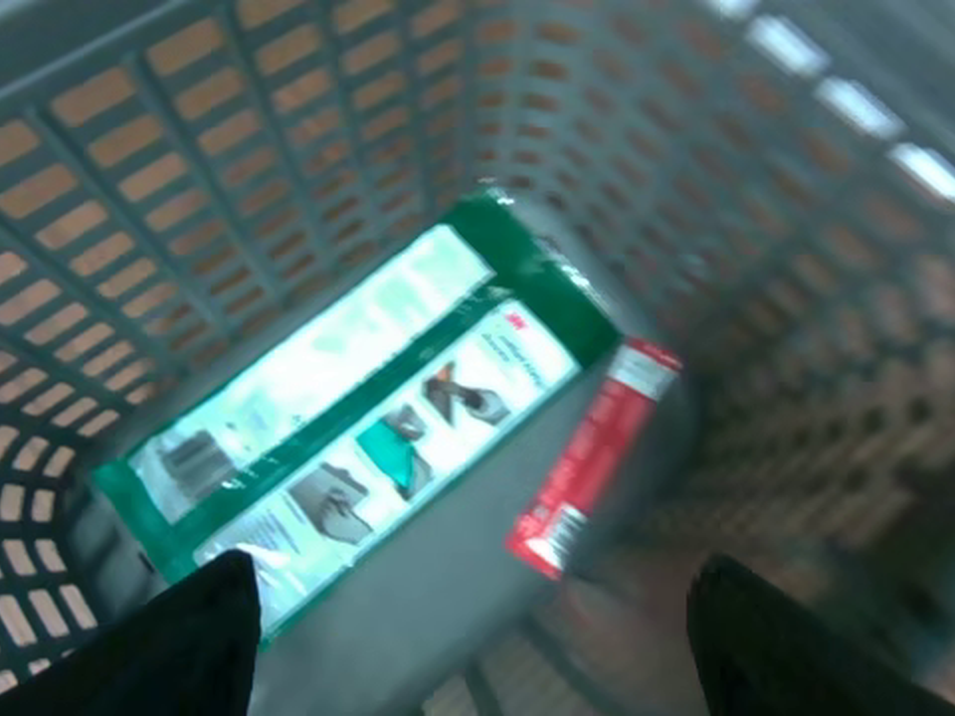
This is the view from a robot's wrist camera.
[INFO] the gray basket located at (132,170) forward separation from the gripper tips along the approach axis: 0.185 m
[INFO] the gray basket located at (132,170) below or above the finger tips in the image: above
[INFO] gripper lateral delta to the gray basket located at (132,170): left by 0.132 m
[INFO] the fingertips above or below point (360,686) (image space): above
